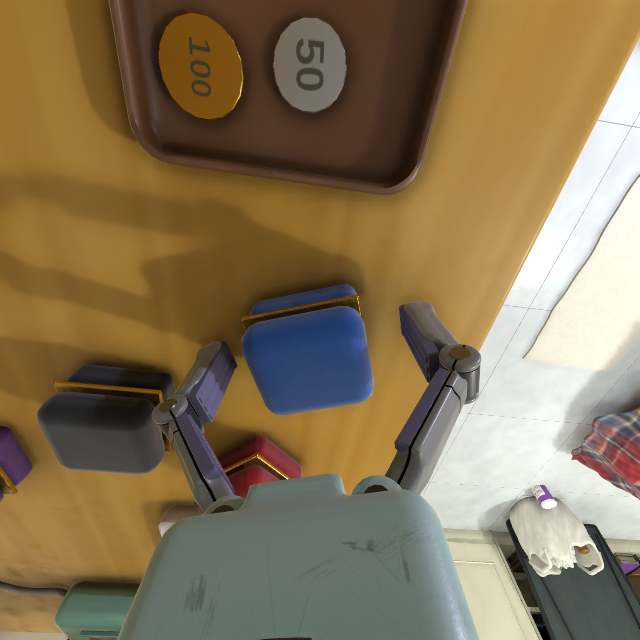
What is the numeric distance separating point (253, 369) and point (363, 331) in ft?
0.155

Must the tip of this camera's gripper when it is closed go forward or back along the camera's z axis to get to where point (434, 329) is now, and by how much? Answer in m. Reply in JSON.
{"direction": "back", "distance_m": 0.026}

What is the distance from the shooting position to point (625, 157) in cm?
87.9

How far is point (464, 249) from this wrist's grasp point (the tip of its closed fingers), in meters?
0.081

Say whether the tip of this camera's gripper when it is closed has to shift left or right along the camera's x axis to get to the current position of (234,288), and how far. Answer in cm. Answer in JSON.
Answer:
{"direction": "left", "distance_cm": 3.8}

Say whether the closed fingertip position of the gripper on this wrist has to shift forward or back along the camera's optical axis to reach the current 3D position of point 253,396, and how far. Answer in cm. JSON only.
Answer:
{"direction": "forward", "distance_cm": 4.6}

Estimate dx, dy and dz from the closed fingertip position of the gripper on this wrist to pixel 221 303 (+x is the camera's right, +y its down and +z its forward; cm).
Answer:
(-4.6, -1.8, 1.3)

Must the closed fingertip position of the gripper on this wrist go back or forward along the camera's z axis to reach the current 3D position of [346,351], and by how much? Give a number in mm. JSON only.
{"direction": "back", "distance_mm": 18}

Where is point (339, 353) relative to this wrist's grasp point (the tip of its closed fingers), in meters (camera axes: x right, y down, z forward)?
(0.011, 0.003, -0.018)

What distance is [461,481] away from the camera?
68.92 inches

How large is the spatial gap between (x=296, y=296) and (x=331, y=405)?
0.052m

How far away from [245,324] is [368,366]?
2.21 inches

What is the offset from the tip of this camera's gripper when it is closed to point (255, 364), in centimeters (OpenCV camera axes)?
(-2.3, 0.8, -1.4)

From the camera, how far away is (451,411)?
7.8 cm

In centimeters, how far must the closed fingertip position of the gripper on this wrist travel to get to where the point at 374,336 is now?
4.0

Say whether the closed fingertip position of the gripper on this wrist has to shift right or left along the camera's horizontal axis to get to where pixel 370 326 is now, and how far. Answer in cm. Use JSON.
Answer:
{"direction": "right", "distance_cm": 3.0}

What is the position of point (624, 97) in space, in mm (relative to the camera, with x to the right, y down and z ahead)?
(859, -628, 805)

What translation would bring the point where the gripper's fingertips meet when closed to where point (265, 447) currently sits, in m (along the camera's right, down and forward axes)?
(-0.032, 0.072, 0.054)

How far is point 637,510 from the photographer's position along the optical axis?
1.934m

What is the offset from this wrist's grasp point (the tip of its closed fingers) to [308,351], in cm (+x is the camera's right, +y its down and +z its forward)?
(-0.1, 0.2, -1.8)
